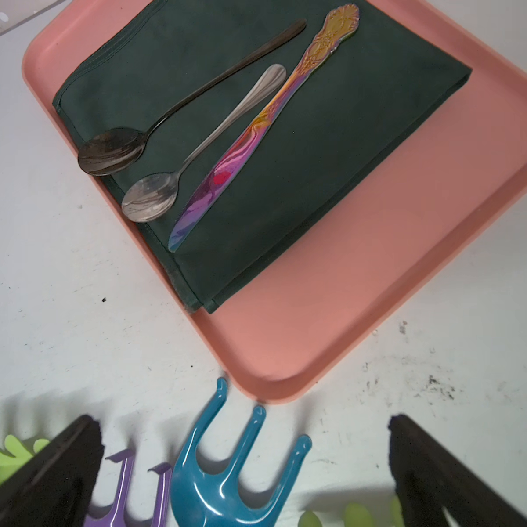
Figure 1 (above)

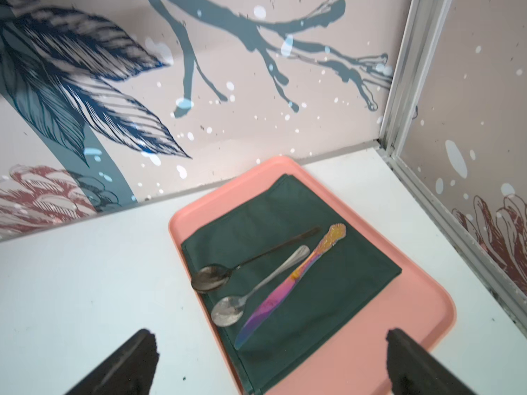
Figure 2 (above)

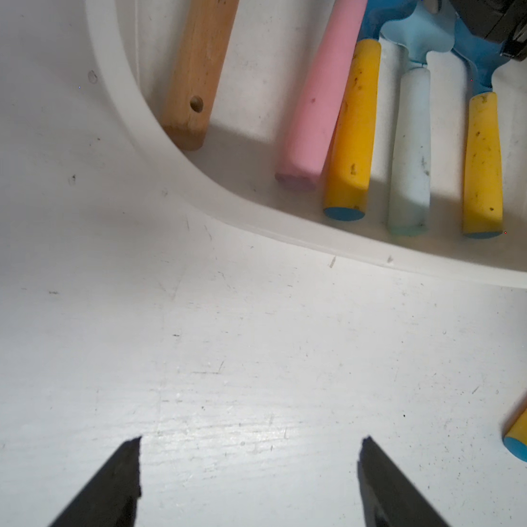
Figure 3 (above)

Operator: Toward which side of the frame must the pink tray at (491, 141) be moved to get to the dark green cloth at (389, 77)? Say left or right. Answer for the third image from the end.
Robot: Left.
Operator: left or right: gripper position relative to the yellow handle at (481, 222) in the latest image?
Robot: Left.
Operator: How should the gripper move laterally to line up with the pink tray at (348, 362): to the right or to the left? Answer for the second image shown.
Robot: Right.
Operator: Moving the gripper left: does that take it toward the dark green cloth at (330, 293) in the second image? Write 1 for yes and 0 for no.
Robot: 0
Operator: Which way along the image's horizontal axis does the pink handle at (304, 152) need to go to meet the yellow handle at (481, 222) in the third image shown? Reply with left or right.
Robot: Right.
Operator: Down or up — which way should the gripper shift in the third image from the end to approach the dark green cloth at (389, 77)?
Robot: Up.
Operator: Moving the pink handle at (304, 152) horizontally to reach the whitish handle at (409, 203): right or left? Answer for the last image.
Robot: Right.
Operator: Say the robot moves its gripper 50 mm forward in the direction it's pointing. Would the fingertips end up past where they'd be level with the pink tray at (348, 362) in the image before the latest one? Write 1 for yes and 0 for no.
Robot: 0
